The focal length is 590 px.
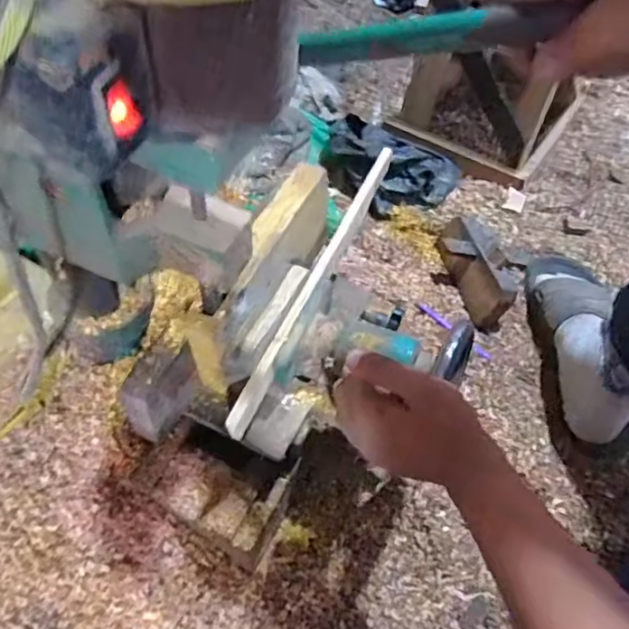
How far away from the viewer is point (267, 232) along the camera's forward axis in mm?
536

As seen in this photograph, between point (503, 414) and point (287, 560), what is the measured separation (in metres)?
0.339

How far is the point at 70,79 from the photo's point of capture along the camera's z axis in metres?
0.211

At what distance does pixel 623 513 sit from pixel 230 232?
0.620 metres

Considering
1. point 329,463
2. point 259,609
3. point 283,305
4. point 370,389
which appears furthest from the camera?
point 329,463

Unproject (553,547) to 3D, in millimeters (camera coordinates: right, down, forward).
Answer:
(147, 143, 364)

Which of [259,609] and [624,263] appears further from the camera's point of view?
[624,263]

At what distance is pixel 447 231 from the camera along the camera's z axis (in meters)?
0.844

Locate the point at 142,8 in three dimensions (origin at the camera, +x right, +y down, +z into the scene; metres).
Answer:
(-0.063, -0.113, 0.219)

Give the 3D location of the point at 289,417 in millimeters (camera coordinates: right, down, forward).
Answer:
(-24, 98, 563)

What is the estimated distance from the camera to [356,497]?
2.227ft

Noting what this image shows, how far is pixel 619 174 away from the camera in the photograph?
1.107 meters

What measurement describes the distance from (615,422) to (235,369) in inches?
18.55

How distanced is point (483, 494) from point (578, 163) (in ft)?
2.936

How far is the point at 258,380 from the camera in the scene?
524mm

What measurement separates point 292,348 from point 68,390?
24.7cm

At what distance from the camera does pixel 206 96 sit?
0.261 metres

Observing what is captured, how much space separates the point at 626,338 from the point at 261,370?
0.422 m

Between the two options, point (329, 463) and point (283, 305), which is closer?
point (283, 305)

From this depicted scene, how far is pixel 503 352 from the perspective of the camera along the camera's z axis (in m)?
0.825

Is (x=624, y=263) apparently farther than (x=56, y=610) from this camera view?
Yes

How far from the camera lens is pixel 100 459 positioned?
1.906 feet

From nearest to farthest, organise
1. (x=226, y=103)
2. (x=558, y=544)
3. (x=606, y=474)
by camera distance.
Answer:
(x=226, y=103), (x=558, y=544), (x=606, y=474)
